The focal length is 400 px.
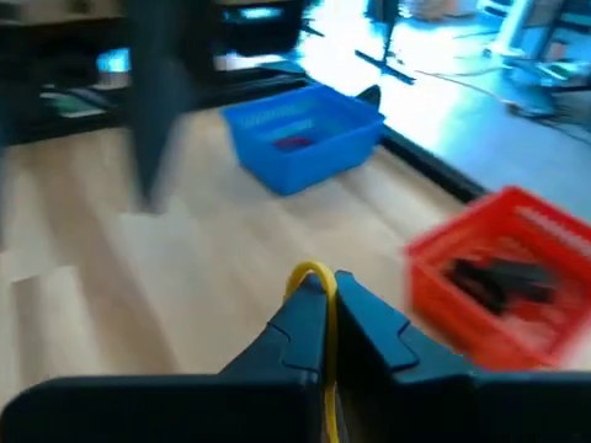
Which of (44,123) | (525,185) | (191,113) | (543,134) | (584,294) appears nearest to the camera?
(584,294)

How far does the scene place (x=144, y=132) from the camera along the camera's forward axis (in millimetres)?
99

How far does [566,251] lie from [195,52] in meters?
0.330

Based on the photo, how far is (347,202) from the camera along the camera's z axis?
1.343 feet

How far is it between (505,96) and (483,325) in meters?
3.144

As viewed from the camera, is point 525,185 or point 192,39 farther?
point 525,185

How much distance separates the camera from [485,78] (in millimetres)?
3153

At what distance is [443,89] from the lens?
294.8cm

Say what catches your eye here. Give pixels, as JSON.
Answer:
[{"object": "yellow band", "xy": [330, 303]}]

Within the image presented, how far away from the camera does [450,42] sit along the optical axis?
3.737m

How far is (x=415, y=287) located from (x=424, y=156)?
213 mm

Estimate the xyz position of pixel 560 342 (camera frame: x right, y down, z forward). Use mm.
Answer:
(177, 81, 266)

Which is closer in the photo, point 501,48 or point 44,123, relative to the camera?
point 44,123

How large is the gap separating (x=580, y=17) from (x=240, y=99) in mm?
3768

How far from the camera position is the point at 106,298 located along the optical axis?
298 mm

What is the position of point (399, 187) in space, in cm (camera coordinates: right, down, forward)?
(11.3, -3.7, 43.5)

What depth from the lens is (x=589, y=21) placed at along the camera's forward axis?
10.278 feet

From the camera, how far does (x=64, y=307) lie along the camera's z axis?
0.289 m
